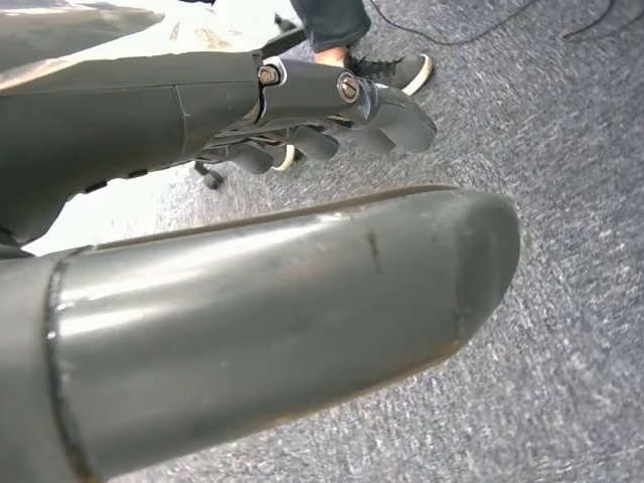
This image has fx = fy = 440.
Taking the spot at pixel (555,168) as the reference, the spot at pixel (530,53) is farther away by 12.5 cm.
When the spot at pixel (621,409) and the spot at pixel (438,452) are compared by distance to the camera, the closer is the spot at pixel (621,409).
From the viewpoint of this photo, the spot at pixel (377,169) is 94.0 cm away.
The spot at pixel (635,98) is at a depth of 67.6 cm.
